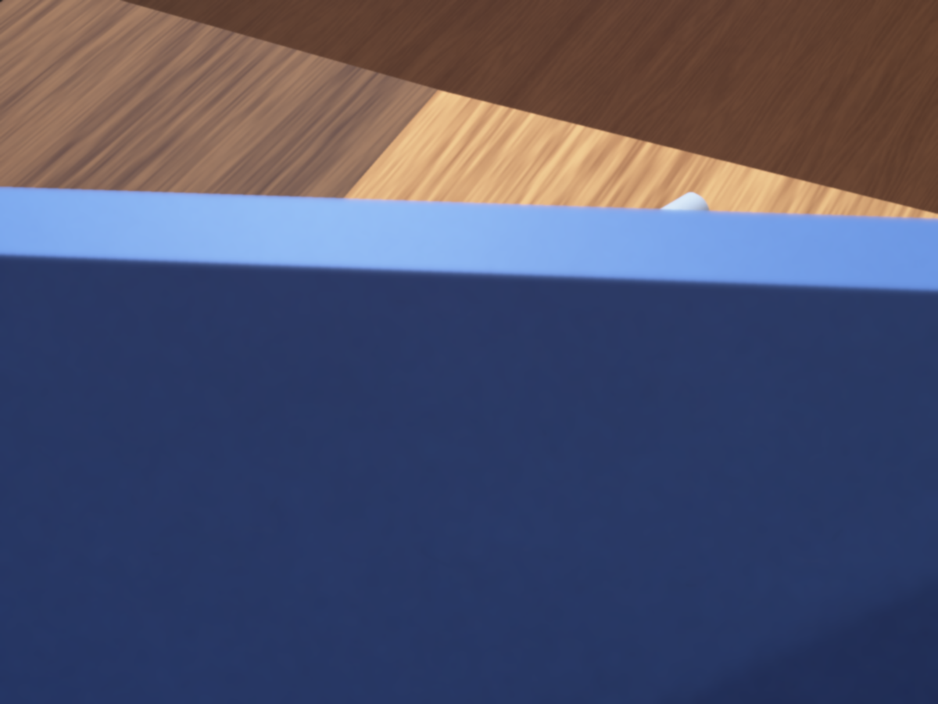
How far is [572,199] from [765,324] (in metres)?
0.206

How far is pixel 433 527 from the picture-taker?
0.774 feet

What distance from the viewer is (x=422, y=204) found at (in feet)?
0.706

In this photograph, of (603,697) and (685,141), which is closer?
(603,697)

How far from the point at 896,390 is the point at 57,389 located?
0.336 feet

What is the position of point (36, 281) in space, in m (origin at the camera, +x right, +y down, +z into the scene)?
(-0.051, -0.008, 0.215)

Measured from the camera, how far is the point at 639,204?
0.406 m

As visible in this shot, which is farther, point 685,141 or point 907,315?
point 685,141

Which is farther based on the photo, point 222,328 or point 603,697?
point 603,697

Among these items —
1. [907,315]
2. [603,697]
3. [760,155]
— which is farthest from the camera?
[760,155]

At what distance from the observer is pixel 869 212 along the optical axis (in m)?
0.400

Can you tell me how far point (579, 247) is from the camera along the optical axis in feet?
0.682

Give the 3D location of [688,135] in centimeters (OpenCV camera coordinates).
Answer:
(17.9, -17.7, 148.4)

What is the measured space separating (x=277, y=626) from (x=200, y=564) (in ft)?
0.051

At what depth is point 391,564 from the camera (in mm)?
242

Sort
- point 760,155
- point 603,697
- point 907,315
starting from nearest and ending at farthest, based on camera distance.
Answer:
point 907,315 → point 603,697 → point 760,155

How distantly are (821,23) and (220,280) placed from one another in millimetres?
1453

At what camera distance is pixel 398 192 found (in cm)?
41.4

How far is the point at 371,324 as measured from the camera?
0.698ft

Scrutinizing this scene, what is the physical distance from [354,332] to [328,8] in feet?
4.851

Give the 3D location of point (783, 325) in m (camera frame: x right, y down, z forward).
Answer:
(0.036, -0.003, 0.205)

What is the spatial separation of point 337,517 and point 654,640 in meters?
0.047

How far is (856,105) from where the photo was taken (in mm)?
1502
